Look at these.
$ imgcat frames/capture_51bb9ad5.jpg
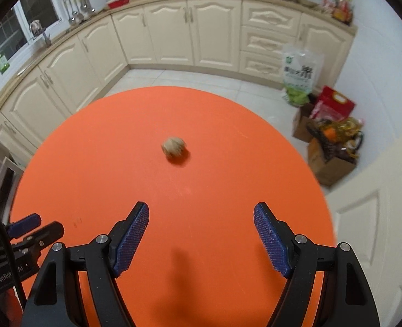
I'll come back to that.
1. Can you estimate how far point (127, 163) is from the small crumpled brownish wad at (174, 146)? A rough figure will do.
The straight-line distance between the small crumpled brownish wad at (174, 146) and point (127, 163) is 71 millimeters.
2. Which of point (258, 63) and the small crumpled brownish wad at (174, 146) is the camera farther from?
Looking at point (258, 63) and the small crumpled brownish wad at (174, 146), the one further back is point (258, 63).
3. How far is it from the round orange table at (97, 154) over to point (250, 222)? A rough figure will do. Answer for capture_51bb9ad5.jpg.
In the real scene, the round orange table at (97, 154) and point (250, 222) are separated by 225 millimeters, point to point.
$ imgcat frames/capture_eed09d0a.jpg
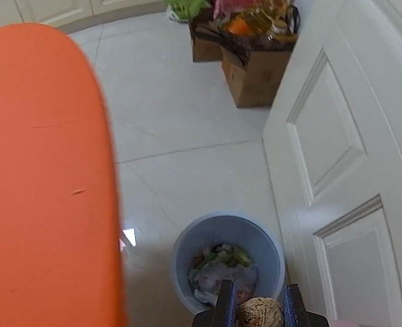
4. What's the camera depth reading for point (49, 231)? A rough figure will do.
From the lens, point (49, 231) is about 175 millimeters away.
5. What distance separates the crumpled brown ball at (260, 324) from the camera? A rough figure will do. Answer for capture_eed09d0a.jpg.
The crumpled brown ball at (260, 324) appears at a camera distance of 93 millimeters.
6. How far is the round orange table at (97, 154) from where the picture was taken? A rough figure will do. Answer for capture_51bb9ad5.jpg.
The round orange table at (97, 154) has a depth from the camera of 219 millimeters.
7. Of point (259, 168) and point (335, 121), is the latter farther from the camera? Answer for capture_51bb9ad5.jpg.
yes
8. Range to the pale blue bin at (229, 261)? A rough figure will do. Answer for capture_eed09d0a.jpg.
Measured from the camera, the pale blue bin at (229, 261) is 782 millimeters away.
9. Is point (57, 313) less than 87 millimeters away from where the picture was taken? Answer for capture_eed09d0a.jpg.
no
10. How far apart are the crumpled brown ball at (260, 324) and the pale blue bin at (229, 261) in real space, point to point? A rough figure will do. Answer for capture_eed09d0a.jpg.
The direct distance between the crumpled brown ball at (260, 324) and the pale blue bin at (229, 261) works out to 727 millimeters.
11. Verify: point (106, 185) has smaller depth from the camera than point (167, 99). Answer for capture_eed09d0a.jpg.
yes
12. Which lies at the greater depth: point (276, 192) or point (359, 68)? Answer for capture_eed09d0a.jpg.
Between point (359, 68) and point (276, 192), the one that lies farther from the camera is point (276, 192).
